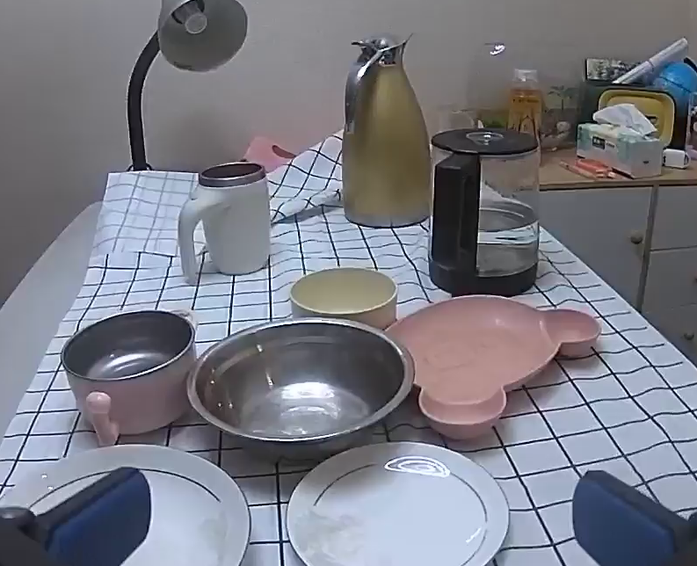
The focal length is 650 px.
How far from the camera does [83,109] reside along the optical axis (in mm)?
1230

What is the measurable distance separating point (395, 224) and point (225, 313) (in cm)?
34.6

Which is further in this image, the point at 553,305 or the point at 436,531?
the point at 553,305

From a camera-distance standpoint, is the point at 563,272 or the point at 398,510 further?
the point at 563,272

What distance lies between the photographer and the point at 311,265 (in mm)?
851

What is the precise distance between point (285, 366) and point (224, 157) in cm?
82.6

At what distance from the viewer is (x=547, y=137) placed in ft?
4.164

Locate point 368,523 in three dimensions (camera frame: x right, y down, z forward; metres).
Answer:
(0.014, 0.167, 0.434)

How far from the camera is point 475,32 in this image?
1294mm

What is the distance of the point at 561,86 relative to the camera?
4.200 feet

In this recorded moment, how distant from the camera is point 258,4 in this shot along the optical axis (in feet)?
3.978

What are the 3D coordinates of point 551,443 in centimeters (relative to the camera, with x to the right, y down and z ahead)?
(16.7, 13.1, 50.9)

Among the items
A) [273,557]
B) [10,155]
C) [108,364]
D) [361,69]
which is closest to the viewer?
[273,557]

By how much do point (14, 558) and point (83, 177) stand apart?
134.3 centimetres

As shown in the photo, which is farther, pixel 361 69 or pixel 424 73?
pixel 424 73

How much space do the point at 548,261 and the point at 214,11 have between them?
2.029 feet

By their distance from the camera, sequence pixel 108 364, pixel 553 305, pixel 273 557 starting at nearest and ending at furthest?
1. pixel 273 557
2. pixel 108 364
3. pixel 553 305

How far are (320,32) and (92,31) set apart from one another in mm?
461

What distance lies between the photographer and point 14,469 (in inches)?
19.65

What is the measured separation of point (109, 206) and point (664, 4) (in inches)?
50.38

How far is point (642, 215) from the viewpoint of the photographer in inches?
44.95

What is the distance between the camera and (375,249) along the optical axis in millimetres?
908

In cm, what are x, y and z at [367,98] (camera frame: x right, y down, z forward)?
(2.7, -26.8, 92.6)
